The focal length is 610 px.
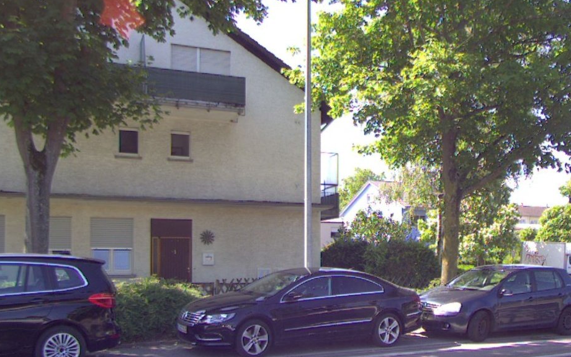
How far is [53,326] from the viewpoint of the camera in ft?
27.9

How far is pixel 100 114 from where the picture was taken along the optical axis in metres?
11.7

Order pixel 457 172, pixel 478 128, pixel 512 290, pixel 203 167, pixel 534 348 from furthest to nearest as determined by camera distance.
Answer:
pixel 203 167
pixel 478 128
pixel 457 172
pixel 512 290
pixel 534 348

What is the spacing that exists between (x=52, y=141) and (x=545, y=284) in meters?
10.4

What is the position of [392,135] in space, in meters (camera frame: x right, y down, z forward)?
(3.22, -1.22, 18.44)

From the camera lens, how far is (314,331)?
1044 cm

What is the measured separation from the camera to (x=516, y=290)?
12537mm

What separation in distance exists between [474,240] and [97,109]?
124ft

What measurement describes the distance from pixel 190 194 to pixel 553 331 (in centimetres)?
1178

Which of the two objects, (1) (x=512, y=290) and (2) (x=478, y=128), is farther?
(2) (x=478, y=128)

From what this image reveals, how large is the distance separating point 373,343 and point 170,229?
33.8 feet

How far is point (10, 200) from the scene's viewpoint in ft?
60.2

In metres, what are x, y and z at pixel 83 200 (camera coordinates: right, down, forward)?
(-6.12, 0.68, 19.00)

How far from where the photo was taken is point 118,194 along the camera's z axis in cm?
1817

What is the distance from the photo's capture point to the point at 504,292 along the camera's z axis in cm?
1231

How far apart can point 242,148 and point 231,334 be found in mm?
11623

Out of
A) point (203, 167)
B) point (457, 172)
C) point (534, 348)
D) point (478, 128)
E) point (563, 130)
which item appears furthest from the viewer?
point (203, 167)

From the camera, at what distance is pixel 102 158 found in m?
19.3

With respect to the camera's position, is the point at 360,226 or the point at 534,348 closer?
the point at 534,348

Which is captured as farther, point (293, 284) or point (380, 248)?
point (380, 248)

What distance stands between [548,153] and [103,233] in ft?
43.0

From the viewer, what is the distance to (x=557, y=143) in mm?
14778

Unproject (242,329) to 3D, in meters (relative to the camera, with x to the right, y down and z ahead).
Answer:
(-0.71, 2.36, 9.82)
